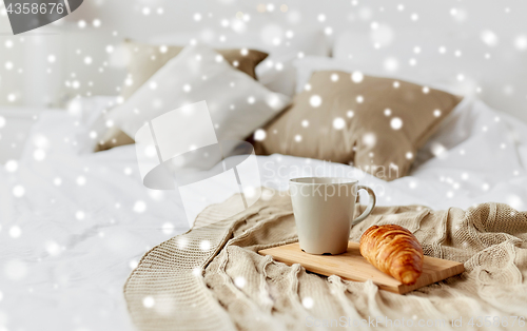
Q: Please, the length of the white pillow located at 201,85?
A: approx. 494 millimetres
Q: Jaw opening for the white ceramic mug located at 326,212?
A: approx. 107 millimetres
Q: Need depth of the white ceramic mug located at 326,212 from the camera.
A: approx. 831 millimetres
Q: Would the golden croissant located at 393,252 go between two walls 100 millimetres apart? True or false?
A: true
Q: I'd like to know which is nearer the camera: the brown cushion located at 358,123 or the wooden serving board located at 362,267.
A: the wooden serving board
